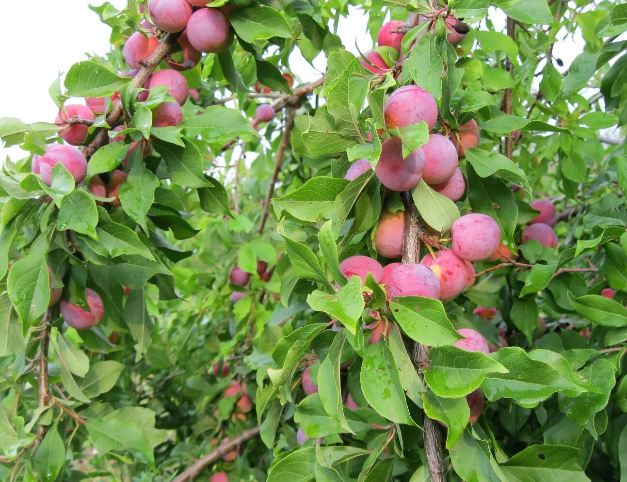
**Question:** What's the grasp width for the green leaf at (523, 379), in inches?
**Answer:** 1.4 inches

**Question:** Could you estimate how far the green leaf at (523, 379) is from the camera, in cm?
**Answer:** 54.3 centimetres

